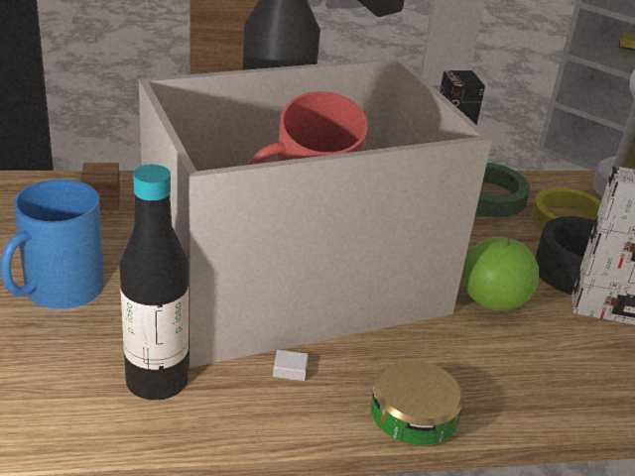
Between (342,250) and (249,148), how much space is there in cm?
19.5

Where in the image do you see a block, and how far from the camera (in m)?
(290,365), 0.860 m

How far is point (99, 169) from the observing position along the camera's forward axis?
1.077m

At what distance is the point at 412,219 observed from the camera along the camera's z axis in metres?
0.866

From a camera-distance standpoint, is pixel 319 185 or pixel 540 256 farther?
pixel 540 256

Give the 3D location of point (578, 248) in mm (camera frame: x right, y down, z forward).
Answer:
(324, 13, 1084)

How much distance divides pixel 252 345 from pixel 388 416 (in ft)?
0.538

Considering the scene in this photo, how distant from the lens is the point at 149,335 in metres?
0.779

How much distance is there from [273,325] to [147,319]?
151 mm

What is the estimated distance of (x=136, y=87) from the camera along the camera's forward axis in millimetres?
2948

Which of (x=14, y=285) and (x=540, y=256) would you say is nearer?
(x=14, y=285)

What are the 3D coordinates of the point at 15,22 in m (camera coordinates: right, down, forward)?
(-0.700, -0.500, 2.022)

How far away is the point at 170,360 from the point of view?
0.803 meters

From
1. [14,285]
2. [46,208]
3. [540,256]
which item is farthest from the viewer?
[540,256]

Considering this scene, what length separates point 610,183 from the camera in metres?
0.915

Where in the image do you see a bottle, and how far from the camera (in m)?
(154, 293), 0.752 m

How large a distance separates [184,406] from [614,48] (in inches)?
89.71

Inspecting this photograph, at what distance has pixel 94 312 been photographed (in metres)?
0.921

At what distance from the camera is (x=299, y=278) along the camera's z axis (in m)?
0.853
